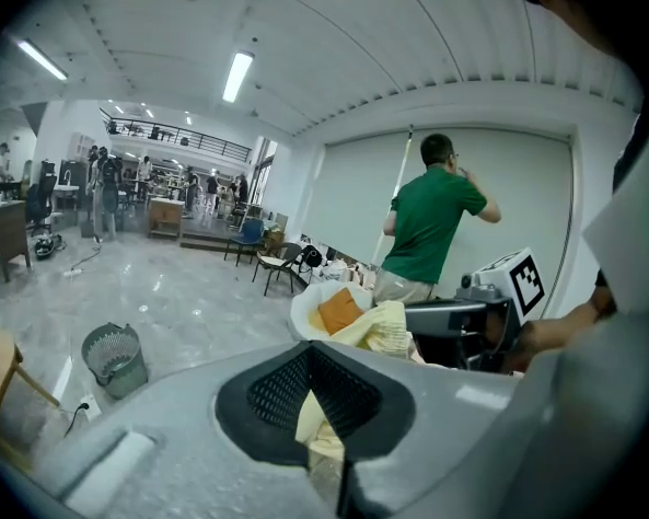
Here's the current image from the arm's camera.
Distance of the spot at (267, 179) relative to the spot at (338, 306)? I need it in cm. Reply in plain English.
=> Taking depth into account, the spot at (338, 306) and the spot at (267, 179) are 429 cm apart.
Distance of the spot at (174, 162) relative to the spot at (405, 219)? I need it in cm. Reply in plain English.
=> Taking depth into account, the spot at (405, 219) and the spot at (174, 162) are 549 cm apart.
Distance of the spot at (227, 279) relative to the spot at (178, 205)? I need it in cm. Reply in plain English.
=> Taking depth into account, the spot at (178, 205) and the spot at (227, 279) are 196 cm apart.
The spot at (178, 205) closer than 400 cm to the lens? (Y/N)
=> Y
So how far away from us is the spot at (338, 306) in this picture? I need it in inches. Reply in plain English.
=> The depth of the spot at (338, 306) is 64 in.
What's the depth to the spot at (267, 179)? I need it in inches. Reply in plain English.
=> The estimated depth of the spot at (267, 179) from the camera is 171 in.
